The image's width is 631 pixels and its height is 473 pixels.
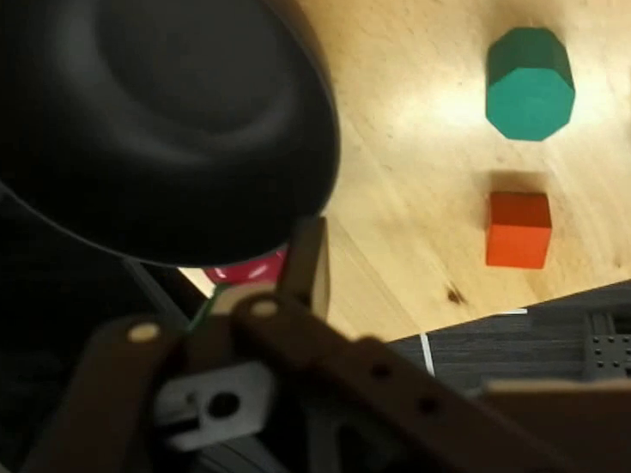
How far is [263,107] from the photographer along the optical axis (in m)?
0.334

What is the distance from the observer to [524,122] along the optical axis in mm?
290

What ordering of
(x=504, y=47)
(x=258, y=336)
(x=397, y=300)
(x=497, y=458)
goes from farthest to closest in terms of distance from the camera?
(x=397, y=300) > (x=504, y=47) > (x=258, y=336) > (x=497, y=458)

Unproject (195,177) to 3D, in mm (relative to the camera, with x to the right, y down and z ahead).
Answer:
(-64, -32, 353)

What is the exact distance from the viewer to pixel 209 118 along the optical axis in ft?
1.135

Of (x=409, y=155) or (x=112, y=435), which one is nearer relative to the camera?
(x=112, y=435)

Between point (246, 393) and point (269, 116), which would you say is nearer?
point (246, 393)

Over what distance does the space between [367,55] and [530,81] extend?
3.41 inches

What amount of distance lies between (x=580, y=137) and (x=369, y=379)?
0.276 metres

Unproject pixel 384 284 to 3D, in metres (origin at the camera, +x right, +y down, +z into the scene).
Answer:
(0.046, 0.032, 0.420)

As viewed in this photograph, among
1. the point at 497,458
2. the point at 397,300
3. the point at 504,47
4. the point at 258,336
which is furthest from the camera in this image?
the point at 397,300

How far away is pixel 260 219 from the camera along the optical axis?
12.66 inches

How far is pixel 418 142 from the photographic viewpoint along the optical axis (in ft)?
1.133

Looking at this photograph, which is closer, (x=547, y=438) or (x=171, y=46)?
(x=547, y=438)

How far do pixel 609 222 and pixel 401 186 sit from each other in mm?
123

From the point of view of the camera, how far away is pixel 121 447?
8.6 cm

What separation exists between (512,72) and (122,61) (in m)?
0.195

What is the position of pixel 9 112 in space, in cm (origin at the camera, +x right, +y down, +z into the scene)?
(-13.7, -5.7, 30.4)

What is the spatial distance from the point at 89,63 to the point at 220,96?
0.064 metres

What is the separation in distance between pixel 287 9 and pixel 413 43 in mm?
90

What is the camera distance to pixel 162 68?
0.332 m

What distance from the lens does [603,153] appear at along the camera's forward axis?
32.2 centimetres

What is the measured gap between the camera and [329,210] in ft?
1.274
